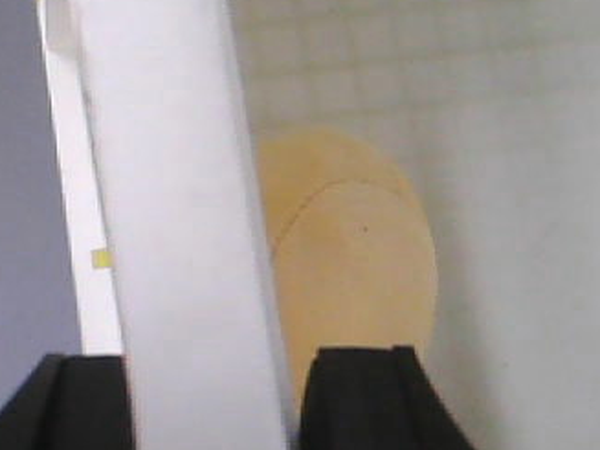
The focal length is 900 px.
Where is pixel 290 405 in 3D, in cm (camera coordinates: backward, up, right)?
(-8.8, -1.7, -0.1)

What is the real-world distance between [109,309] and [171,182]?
425mm

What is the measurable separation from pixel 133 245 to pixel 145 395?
0.58 inches

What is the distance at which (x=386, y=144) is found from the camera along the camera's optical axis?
341mm

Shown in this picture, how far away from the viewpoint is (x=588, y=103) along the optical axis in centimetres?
35.6

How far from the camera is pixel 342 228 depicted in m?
0.266

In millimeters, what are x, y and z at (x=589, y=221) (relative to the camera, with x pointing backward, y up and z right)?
(-351, 2, 108)

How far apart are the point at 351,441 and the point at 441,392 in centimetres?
25.1

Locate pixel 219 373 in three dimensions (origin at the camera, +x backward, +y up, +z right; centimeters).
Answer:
(-8.6, -1.4, -0.8)

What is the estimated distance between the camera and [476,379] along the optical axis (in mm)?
336

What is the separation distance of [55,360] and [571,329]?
271mm

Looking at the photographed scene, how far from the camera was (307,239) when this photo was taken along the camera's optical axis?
261mm

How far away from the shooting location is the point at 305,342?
0.264 metres

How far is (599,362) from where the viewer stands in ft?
1.130

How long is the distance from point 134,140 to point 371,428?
1.47 inches

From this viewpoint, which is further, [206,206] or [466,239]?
[466,239]

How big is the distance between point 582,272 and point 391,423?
270mm

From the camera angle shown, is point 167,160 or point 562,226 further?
point 562,226

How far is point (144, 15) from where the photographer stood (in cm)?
9.3

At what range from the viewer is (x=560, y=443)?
0.338 meters
